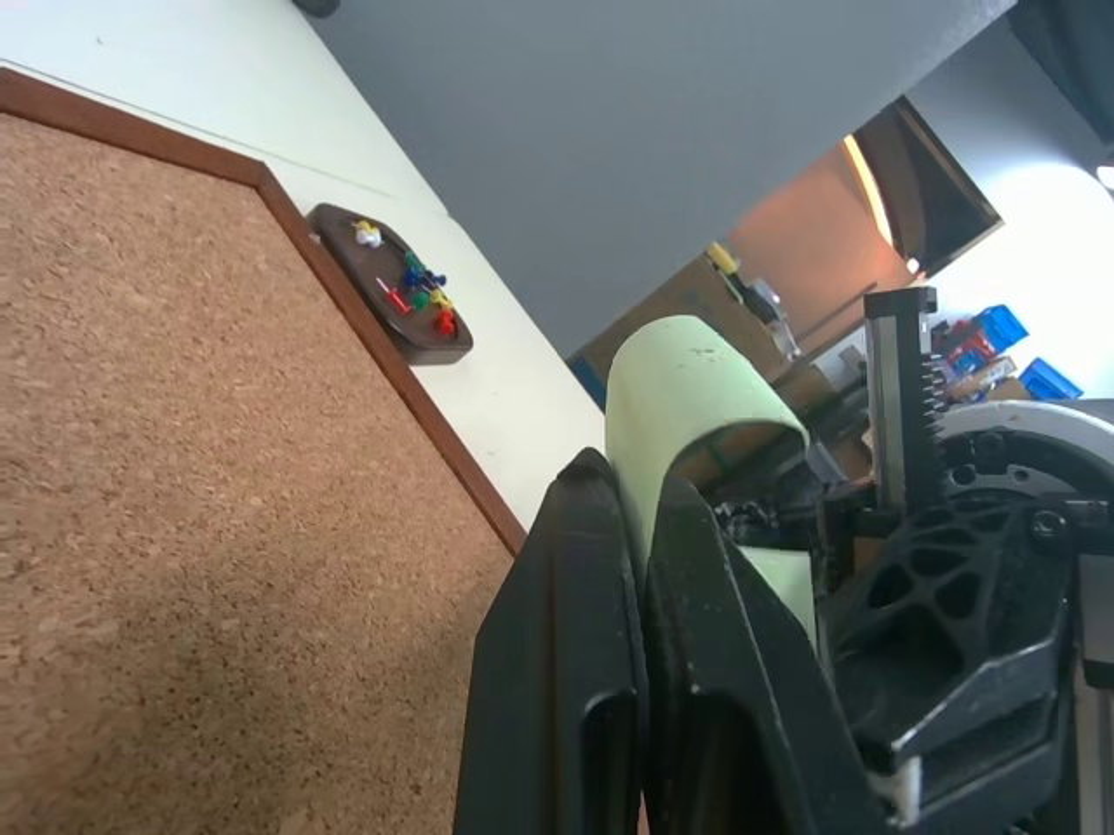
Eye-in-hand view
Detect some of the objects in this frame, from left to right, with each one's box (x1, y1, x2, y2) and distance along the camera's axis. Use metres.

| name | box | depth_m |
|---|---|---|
| cork board | [0, 115, 508, 835] | 0.149 |
| dark brown tray | [306, 204, 473, 365] | 0.322 |
| colorful push pin | [353, 219, 383, 249] | 0.340 |
| colorful push pin | [433, 310, 456, 337] | 0.358 |

